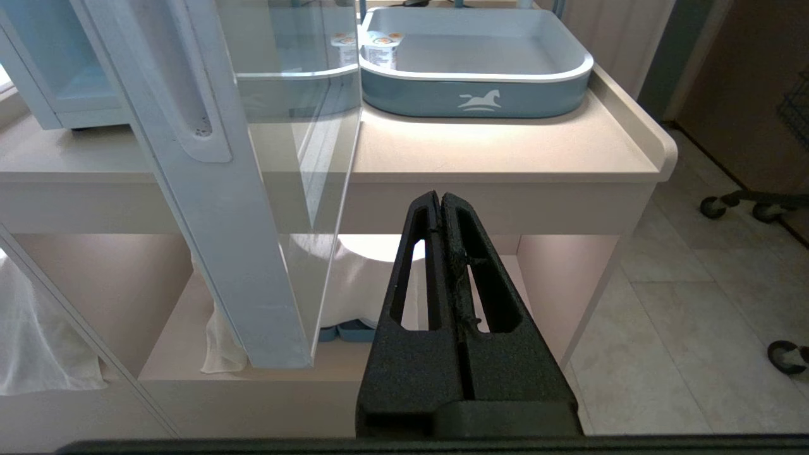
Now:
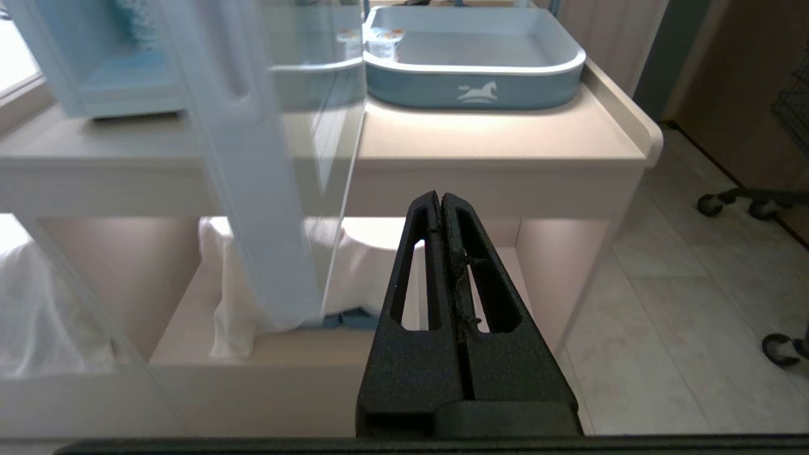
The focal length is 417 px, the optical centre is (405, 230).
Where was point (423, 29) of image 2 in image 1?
[422, 32]
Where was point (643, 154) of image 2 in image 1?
[656, 167]
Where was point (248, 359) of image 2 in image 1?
[242, 374]
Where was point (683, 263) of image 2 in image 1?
[686, 268]
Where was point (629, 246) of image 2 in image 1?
[631, 250]
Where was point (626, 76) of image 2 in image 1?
[630, 79]
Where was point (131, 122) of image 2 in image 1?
[113, 133]
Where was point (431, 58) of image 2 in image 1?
[430, 62]
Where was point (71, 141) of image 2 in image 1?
[49, 154]
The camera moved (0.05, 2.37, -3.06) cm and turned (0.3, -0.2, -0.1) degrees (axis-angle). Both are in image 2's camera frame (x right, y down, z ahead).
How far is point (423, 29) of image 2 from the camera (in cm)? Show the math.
In image 1: (422, 32)
Lens distortion: small
Corrected for the turn = (422, 32) rotated by (-0.3, 0.2, 0.1) degrees = (424, 35)
Disparity in y = 35 - 29 = 6 px, too small to triangulate
Estimated depth ≈ 82.8 cm
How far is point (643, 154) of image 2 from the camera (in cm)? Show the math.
In image 1: (656, 167)
Lens distortion: small
Corrected for the turn = (656, 167) rotated by (-0.3, 0.2, 0.1) degrees = (658, 170)
Disparity in y = 170 - 154 = 16 px
Pixels from centre = 170 - 230 = -60 px
Depth = (focal length · move down - pixels from centre · move ahead) / disparity = (417 · 2.37 - (-60) · (-3.06)) / 16 = (988.29 - 183.6) / 16 = 804.69 / 16 = 50.3 cm
